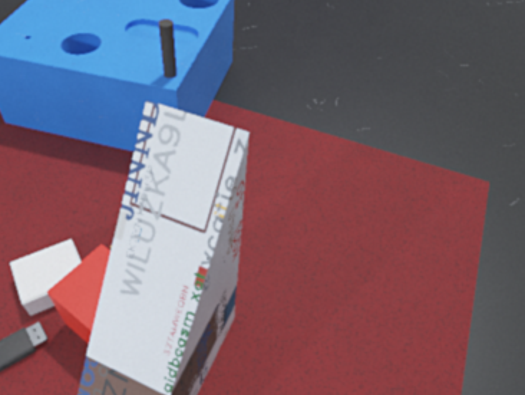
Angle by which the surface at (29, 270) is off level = 0°
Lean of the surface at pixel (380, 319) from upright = 90°
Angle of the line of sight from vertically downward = 41°
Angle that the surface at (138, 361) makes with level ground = 50°
